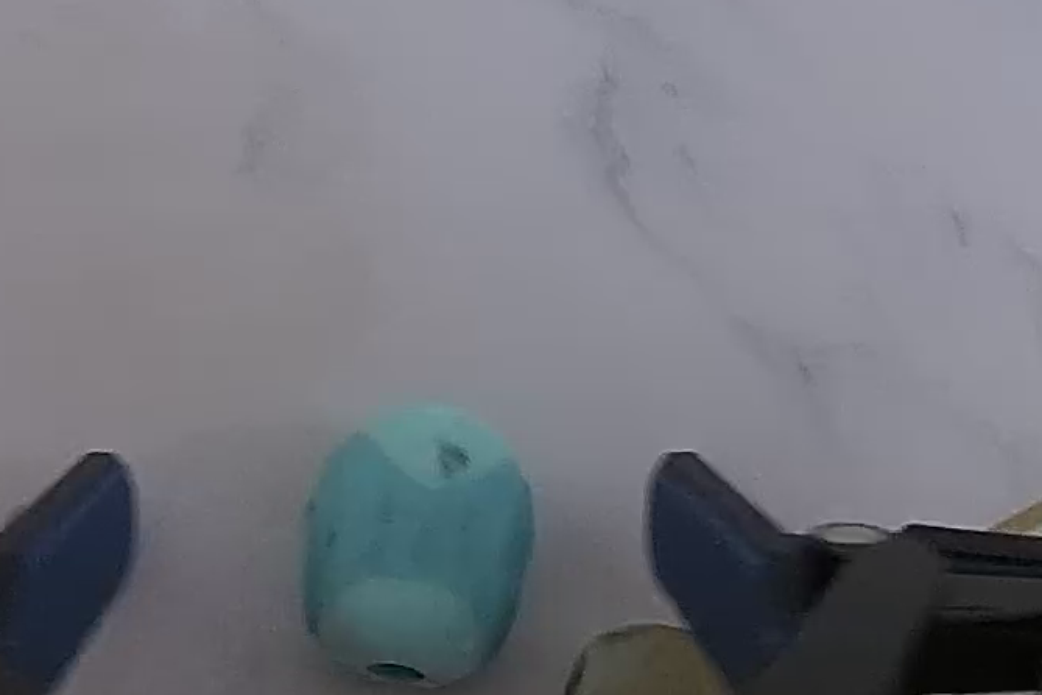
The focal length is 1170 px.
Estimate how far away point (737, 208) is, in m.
0.21
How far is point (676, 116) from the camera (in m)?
0.22
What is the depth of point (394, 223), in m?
0.20
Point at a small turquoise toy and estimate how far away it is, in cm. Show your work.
Location: (424, 505)
Edge pixels: (410, 682), (427, 405)
Size in the image = sqrt((427 - 410)^2 + (682 - 405)^2) = 278 px
Real size ≈ 3.8 cm
Depth = focal length * real size / size in the image = 1170 * 3.8 / 278 = 16.0 cm
